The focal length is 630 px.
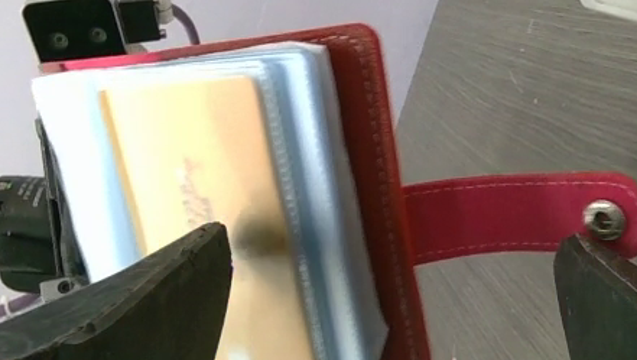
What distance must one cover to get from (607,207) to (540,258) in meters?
0.231

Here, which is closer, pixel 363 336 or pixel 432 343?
pixel 363 336

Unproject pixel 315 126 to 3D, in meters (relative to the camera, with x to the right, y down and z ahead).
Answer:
(0.000, -0.011, 0.134)

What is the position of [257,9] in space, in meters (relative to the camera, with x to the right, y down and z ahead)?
(-0.066, -0.192, 0.716)

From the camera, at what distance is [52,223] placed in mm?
345

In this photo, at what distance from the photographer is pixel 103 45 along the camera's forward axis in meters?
0.329

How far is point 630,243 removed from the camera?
12.9 centimetres

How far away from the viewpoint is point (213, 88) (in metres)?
0.144

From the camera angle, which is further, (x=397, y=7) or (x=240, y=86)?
(x=397, y=7)

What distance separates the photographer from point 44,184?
0.379 m

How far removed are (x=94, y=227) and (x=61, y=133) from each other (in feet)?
0.091

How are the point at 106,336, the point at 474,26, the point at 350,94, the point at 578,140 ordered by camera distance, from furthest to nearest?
the point at 474,26 > the point at 578,140 > the point at 350,94 > the point at 106,336

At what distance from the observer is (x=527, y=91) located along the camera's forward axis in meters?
0.411

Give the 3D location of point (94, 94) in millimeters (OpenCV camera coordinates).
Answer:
(-57, -22, 169)

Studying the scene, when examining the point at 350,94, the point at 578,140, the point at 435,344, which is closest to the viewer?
the point at 350,94

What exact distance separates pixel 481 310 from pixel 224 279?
293 millimetres

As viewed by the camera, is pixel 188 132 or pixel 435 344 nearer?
pixel 188 132

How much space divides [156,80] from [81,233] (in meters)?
0.065

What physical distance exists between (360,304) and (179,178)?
0.175 feet

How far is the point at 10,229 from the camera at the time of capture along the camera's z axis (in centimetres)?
36.9

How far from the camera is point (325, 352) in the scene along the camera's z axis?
0.150 metres

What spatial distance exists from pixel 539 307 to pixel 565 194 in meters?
0.224

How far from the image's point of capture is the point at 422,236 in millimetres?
150
